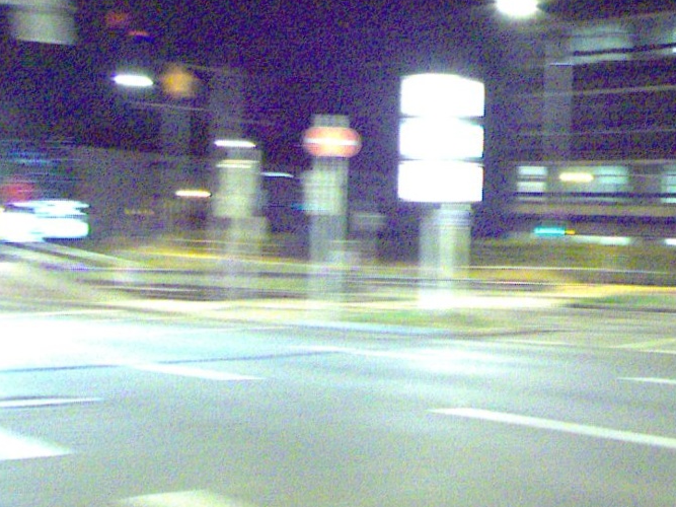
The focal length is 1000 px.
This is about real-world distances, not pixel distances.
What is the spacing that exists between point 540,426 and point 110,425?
10.7ft

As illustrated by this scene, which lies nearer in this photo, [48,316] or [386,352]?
[386,352]

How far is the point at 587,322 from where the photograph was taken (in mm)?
18713

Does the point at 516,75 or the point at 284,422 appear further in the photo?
the point at 516,75

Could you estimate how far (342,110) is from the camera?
21.1m

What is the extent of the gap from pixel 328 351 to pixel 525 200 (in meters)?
46.5

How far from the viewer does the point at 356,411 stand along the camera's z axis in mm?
8281

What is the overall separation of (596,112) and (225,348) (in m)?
43.8

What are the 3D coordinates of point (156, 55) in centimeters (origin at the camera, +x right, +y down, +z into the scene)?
(-552, -594, 3249)

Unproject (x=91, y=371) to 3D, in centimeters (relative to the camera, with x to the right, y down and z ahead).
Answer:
(-263, 124, 1144)

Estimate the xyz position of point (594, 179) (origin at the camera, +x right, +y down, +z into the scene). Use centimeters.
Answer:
(1453, -404, 5508)

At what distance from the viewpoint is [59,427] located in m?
7.84

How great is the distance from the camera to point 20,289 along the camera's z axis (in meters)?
31.0

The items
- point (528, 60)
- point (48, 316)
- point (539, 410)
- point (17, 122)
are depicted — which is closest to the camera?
point (539, 410)

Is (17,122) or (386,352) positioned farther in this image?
(17,122)

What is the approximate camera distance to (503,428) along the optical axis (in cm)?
756

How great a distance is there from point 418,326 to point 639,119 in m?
38.8

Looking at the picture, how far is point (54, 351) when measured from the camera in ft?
45.0

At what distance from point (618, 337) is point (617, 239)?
3431cm

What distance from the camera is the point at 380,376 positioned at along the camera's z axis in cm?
1070

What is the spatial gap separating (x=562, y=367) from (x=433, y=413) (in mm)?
3454

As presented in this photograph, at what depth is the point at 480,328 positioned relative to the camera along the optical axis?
17311 millimetres

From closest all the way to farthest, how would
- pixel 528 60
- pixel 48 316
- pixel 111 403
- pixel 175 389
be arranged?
pixel 111 403 < pixel 175 389 < pixel 48 316 < pixel 528 60
